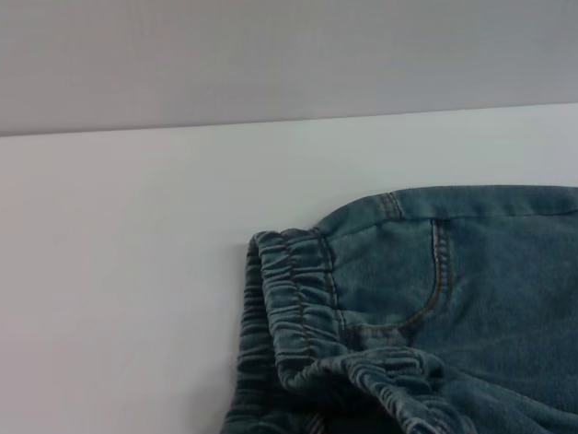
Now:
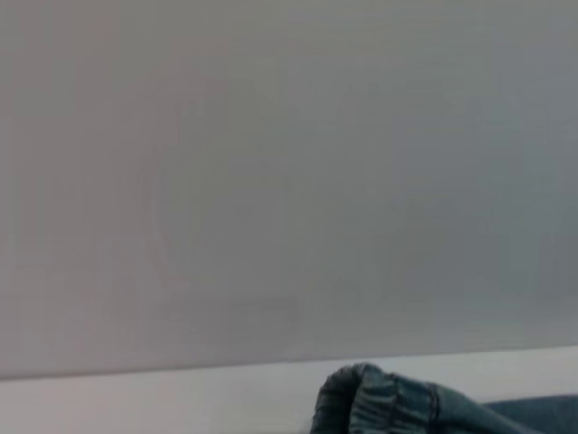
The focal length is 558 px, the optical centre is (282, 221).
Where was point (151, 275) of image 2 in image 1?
[170, 32]
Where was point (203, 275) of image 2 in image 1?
[218, 32]
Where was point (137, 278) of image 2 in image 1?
[158, 36]
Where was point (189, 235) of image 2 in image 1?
out of view
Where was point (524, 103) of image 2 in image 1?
out of view
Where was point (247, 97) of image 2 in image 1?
out of view
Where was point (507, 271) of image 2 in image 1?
[508, 23]
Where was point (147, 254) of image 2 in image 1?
[165, 11]
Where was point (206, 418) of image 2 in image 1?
[229, 163]
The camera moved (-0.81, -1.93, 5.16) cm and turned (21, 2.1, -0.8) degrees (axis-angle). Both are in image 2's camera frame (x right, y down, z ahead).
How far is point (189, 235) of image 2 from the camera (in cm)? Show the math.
In image 1: out of view, so can't triangulate
Depth ≈ 36.3 cm
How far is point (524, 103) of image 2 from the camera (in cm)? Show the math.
In image 1: out of view, so can't triangulate
Depth ≈ 33.8 cm
